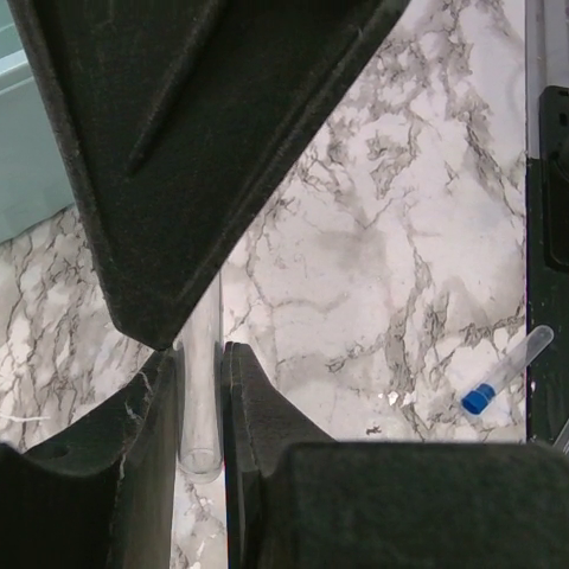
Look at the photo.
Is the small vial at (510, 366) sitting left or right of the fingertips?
right
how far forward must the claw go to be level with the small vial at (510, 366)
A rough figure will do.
approx. 0.10 meters
